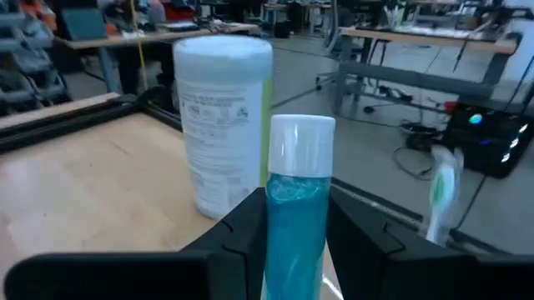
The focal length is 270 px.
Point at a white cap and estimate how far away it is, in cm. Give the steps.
Position in the image: (301, 144)
Endpoints: (269, 143), (332, 147)
Apparent size = sqrt((332 - 269)^2 + (147 - 143)^2) = 63 px
Real size ≈ 2.2 cm
Depth = focal length * real size / apparent size = 270 * 2.2 / 63 = 9.4 cm
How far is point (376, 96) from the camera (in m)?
2.56
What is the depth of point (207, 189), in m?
0.33
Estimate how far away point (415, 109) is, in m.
2.84
